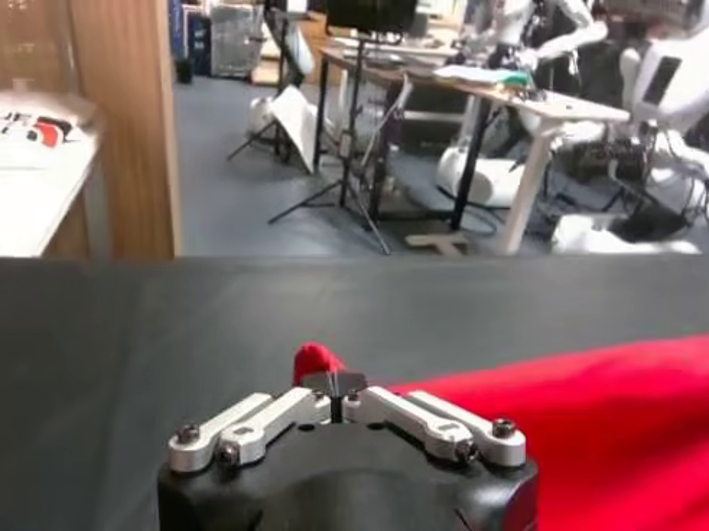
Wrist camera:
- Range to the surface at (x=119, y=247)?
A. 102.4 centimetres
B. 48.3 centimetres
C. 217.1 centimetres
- A
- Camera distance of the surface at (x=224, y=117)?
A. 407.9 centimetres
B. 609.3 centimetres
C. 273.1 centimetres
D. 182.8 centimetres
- A
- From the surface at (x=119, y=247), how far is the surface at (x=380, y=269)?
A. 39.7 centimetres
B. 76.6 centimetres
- B
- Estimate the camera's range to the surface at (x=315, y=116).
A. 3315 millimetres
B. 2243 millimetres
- A
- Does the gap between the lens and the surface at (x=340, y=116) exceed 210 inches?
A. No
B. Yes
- A
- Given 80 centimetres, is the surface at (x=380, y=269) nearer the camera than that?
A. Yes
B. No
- A
